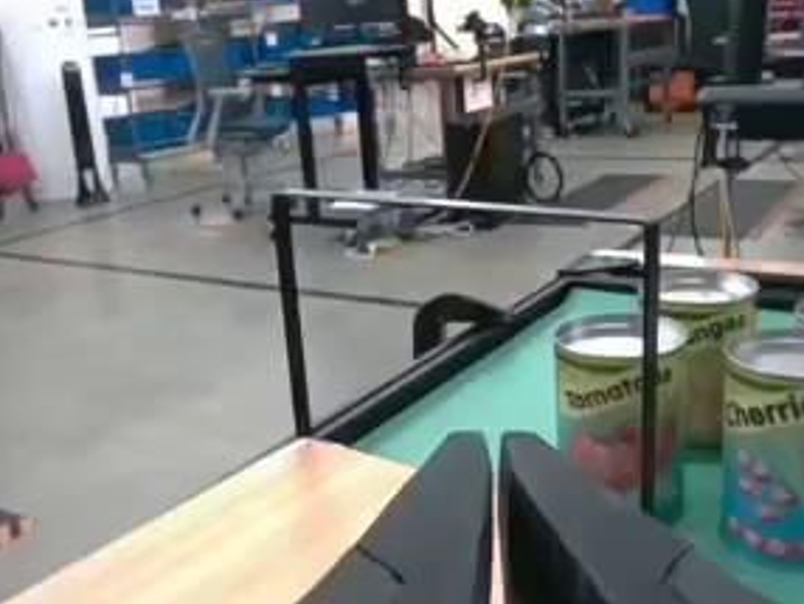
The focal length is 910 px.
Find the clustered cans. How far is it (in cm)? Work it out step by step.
Position in the image: (796, 445)
Edges: (797, 563), (801, 324)
Size in pixels = √((801 - 797)² + (563 - 324)²) = 239 px
True size ≈ 11.1 cm
Depth = focal length · true size / size in pixels = 910 · 11.1 / 239 = 42.3 cm
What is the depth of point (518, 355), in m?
0.70
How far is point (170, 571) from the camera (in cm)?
38.1
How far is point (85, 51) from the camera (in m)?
5.76
